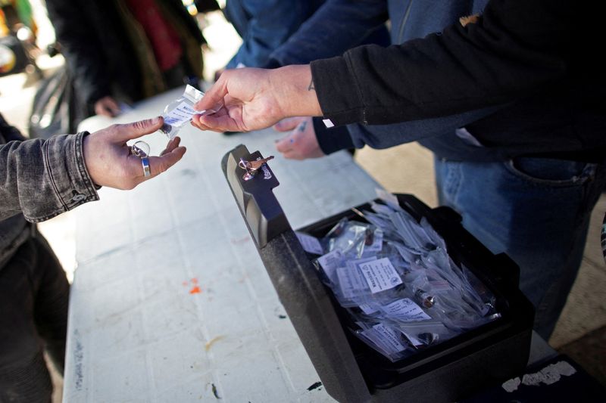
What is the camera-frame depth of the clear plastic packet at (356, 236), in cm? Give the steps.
Opposite edges: (324, 238), (382, 246)
True size across the line of sight ≈ 12.2 cm
Size in pixels = √((382 - 324)² + (246 - 238)²) = 59 px
Focal length ≈ 430 px
Depth = focal length × true size / size in pixels = 430 × 12.2 / 59 = 88.9 cm
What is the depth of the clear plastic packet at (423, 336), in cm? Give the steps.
Opposite edges: (403, 335), (459, 332)
True size across the line of sight ≈ 8.9 cm
Size in pixels = √((459 - 403)² + (335 - 332)²) = 56 px
Depth = focal length × true size / size in pixels = 430 × 8.9 / 56 = 68.3 cm
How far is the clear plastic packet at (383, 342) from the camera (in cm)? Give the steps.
Opposite edges: (356, 322), (407, 356)
True size across the line of sight ≈ 9.6 cm
Size in pixels = √((407 - 356)² + (356 - 322)²) = 61 px
Depth = focal length × true size / size in pixels = 430 × 9.6 / 61 = 67.7 cm
